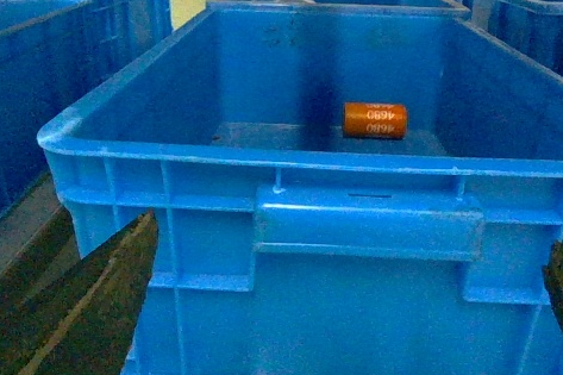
the orange cap at pixel (367, 120) real-world length:
78 mm
the orange cap at pixel (367, 120) grip opening:
42 mm
